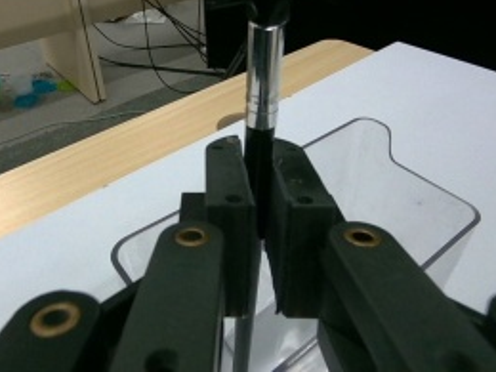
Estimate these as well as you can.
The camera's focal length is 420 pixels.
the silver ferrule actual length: 0.9 inches
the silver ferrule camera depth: 3.3 inches
